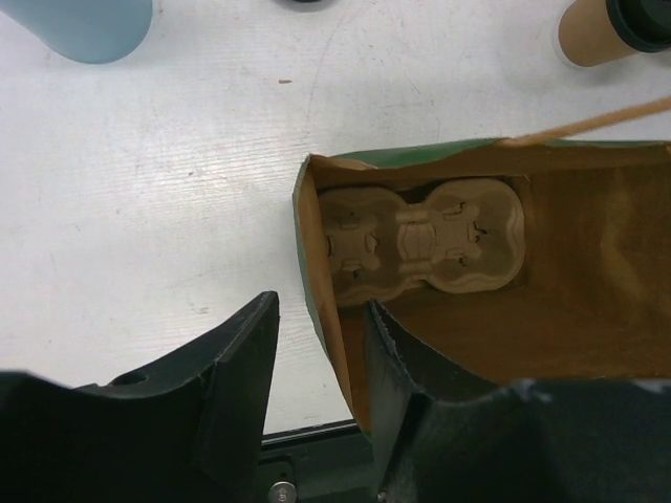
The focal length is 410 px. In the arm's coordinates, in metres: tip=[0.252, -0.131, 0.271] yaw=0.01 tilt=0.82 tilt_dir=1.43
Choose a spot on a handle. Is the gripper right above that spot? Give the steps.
Handle: pixel (587, 122)
Where the gripper would land: (288, 252)
Offset right in the picture ≈ 0.312 m
Offset up in the picture ≈ 0.140 m
Picture right, in the arm's axes = (cos(yaw), sin(yaw)) = (cos(0.01), sin(0.01)) = (1.000, 0.010)
Picture up, in the arm's axes = (-sin(yaw), cos(yaw)) = (-0.010, 1.000)
Move = offset right * picture right + offset up * picture up = 0.312 * (1.000, 0.010) + 0.140 * (-0.010, 1.000) = (0.311, 0.143) m
Target = tip + move = (0.252, -0.131) + (0.311, 0.143) = (0.563, 0.012) m
Distance to move = sqrt(0.311^2 + 0.143^2) = 0.342 m
Lined up (within 0.02 m)? 0.342 >= 0.02, so no
